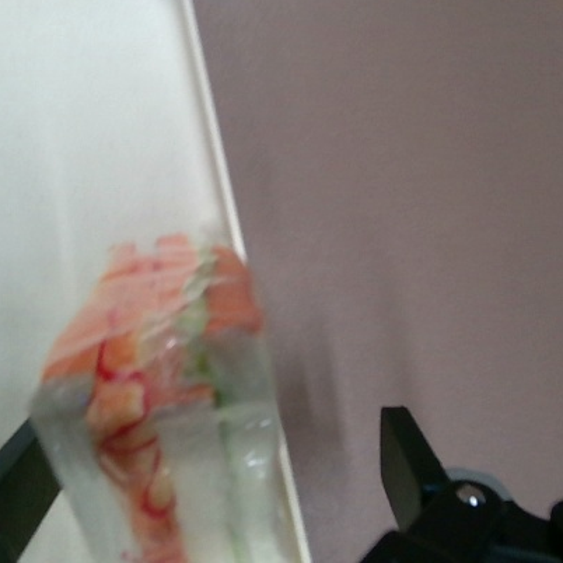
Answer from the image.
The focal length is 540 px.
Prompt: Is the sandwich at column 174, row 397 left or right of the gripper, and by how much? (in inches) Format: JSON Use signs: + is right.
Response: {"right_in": -0.4}

